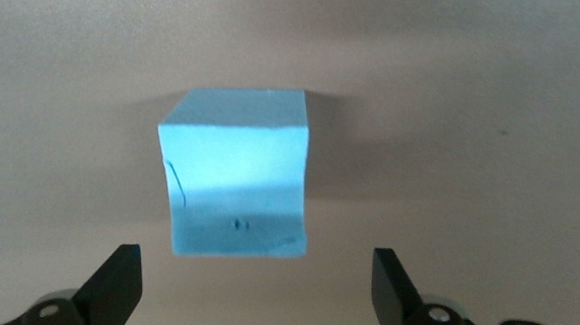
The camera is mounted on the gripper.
Measured from the fingertips, the blue block is 0.05 metres away.
